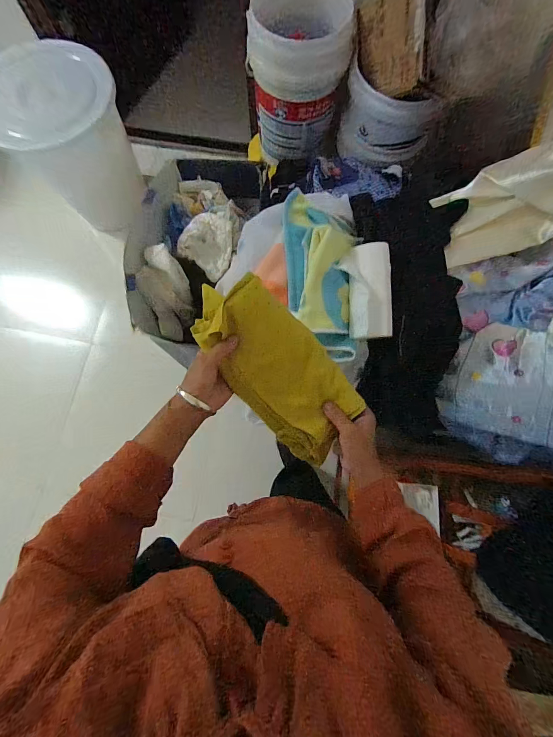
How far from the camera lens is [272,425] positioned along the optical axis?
452 millimetres

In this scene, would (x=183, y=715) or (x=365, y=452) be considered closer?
(x=183, y=715)

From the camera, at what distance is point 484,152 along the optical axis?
84.3cm

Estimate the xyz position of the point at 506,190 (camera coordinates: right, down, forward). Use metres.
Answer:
(0.439, -0.340, 0.592)

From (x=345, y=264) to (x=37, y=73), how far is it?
1.280m

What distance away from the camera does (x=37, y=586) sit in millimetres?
262

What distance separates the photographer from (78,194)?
1.351 metres

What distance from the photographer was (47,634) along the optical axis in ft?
0.744

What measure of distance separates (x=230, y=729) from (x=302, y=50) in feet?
4.332

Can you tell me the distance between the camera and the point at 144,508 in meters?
0.360

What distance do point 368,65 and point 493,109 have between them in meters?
0.393

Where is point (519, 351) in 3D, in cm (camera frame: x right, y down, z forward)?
(45.6, -3.2, 58.1)

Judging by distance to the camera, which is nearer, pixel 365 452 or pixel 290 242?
pixel 365 452

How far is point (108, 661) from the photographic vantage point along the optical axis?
0.189 m

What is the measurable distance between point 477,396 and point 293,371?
40.0 centimetres

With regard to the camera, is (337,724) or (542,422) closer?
(337,724)

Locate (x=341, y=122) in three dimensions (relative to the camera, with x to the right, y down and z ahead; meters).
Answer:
(0.225, -0.854, 1.077)

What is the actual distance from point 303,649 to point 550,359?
0.602 metres

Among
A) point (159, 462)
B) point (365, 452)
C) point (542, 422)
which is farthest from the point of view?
point (542, 422)

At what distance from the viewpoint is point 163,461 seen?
1.248ft

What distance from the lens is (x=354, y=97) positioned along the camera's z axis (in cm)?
98.9

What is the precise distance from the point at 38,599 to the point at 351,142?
135.7cm

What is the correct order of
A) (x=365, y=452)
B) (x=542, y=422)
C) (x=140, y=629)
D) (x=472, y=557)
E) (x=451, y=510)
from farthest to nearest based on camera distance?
1. (x=451, y=510)
2. (x=472, y=557)
3. (x=542, y=422)
4. (x=365, y=452)
5. (x=140, y=629)
